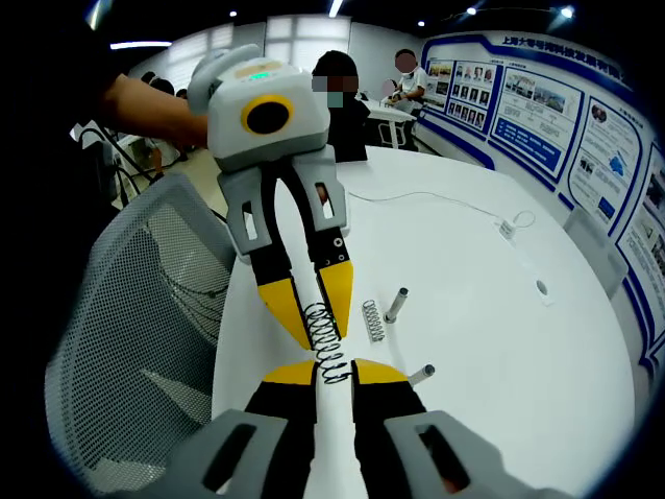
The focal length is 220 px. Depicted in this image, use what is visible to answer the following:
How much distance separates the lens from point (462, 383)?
7.62 inches

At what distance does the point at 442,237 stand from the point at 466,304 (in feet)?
0.506

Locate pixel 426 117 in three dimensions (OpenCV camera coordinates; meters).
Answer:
(1.817, -2.598, 3.443)

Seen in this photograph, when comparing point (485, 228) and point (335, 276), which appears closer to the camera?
point (335, 276)

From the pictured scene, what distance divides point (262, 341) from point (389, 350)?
5.83 inches

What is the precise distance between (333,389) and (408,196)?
444 mm

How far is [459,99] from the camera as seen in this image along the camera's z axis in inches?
93.07

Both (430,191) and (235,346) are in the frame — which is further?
(430,191)

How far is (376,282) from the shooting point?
0.304 m

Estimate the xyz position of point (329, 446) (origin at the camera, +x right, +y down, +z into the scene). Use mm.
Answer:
(-4, 189, 148)

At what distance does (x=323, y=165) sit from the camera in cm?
14.1

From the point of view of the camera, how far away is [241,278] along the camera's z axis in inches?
11.53

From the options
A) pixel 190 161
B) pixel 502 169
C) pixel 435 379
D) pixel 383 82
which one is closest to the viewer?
pixel 435 379

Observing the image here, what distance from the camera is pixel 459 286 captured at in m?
0.305

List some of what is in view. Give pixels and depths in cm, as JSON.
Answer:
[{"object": "pin", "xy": [395, 304], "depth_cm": 23.4}]

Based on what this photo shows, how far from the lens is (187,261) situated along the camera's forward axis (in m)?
0.268

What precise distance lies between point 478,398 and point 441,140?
4.035 m

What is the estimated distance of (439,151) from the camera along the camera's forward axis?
129.90 inches
